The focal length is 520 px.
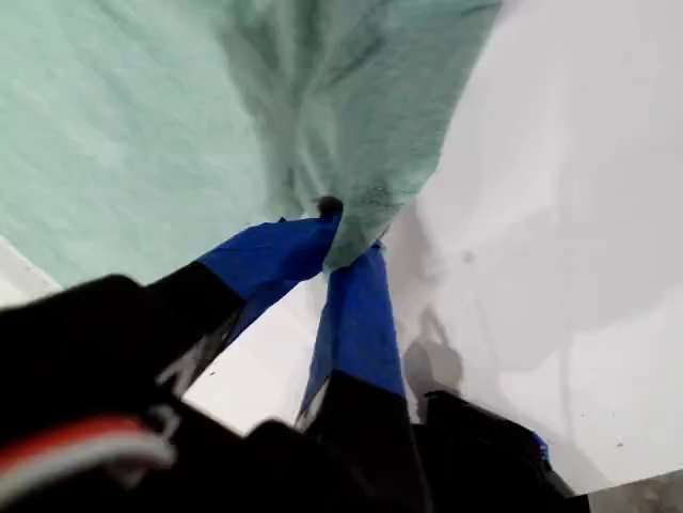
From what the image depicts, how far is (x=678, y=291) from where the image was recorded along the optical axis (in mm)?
239

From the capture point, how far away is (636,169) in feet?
0.71

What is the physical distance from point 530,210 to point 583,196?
0.02 meters

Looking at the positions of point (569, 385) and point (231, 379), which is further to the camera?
point (231, 379)

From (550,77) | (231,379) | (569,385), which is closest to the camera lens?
(550,77)

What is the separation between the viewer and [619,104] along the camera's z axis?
0.21 m

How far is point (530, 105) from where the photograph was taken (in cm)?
21.6

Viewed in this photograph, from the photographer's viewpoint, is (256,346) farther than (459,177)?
Yes

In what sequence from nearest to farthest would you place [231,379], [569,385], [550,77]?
1. [550,77]
2. [569,385]
3. [231,379]

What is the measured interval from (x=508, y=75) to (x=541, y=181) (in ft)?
0.16

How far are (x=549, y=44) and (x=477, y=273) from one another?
0.11 metres

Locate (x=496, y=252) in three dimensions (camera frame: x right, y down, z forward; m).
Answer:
(0.078, -0.002, 0.258)

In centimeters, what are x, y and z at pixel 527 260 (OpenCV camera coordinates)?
(9.2, 0.2, 25.4)

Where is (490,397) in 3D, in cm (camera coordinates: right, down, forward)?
(8.9, 8.2, 30.6)

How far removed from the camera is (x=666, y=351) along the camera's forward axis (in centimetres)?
25.7

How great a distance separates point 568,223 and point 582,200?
1.3 cm

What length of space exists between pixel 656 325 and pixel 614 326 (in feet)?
0.06

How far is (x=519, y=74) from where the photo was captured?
0.21 meters

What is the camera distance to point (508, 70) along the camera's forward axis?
21.1cm

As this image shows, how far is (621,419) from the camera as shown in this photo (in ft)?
0.94

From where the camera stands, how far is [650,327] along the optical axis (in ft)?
0.83

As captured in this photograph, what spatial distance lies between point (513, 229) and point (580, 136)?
0.167 ft
